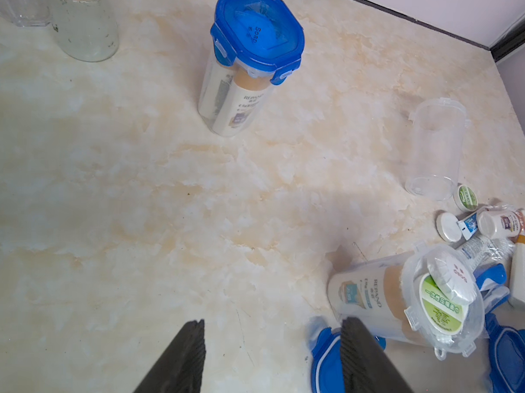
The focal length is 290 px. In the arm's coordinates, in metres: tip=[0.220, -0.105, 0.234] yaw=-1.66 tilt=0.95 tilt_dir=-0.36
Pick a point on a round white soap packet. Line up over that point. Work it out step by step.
Round white soap packet: at (451, 274)
Going straight down, the gripper lands at: (188, 322)
Gap right in the picture ≈ 0.192 m
Gap up in the picture ≈ 0.034 m
Picture right, in the arm's axes = (cos(yaw), sin(yaw)) = (cos(-1.66), sin(-1.66)) = (-0.089, -0.996)
Picture up, in the arm's axes = (-sin(yaw), cos(yaw)) = (0.996, -0.089)
Move = gap right * picture right + gap up * picture up = 0.192 * (-0.089, -0.996) + 0.034 * (0.996, -0.089) = (0.017, -0.194) m
Target = tip + move = (0.220, -0.105) + (0.017, -0.194) = (0.237, -0.299) m
Distance to move = sqrt(0.017^2 + (-0.194)^2) = 0.195 m
Lined up before the move (within 0.02 m)? 0.195 >= 0.02, so no
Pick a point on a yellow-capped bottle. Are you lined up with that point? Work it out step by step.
Yellow-capped bottle: at (363, 296)
Going straight down, the gripper lands at: (188, 322)
Gap right in the picture ≈ 0.162 m
Gap up in the picture ≈ 0.021 m
Picture right, in the arm's axes = (cos(yaw), sin(yaw)) = (cos(-1.66), sin(-1.66)) = (-0.089, -0.996)
Picture up, in the arm's axes = (-sin(yaw), cos(yaw)) = (0.996, -0.089)
Move = gap right * picture right + gap up * picture up = 0.162 * (-0.089, -0.996) + 0.021 * (0.996, -0.089) = (0.006, -0.163) m
Target = tip + move = (0.220, -0.105) + (0.006, -0.163) = (0.226, -0.268) m
Distance to move = sqrt(0.006^2 + (-0.163)^2) = 0.163 m
Lined up (within 0.02 m)? 0.163 >= 0.02, so no
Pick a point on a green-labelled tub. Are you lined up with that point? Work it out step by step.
Green-labelled tub: at (439, 305)
Going straight down, the gripper lands at: (188, 322)
Gap right in the picture ≈ 0.181 m
Gap up in the picture ≈ 0.012 m
Picture right, in the arm's axes = (cos(yaw), sin(yaw)) = (cos(-1.66), sin(-1.66)) = (-0.089, -0.996)
Picture up, in the arm's axes = (-sin(yaw), cos(yaw)) = (0.996, -0.089)
Move = gap right * picture right + gap up * picture up = 0.181 * (-0.089, -0.996) + 0.012 * (0.996, -0.089) = (-0.004, -0.181) m
Target = tip + move = (0.220, -0.105) + (-0.004, -0.181) = (0.216, -0.286) m
Distance to move = sqrt((-0.004)^2 + (-0.181)^2) = 0.181 m
Lined up (within 0.02 m)? 0.181 >= 0.02, so no
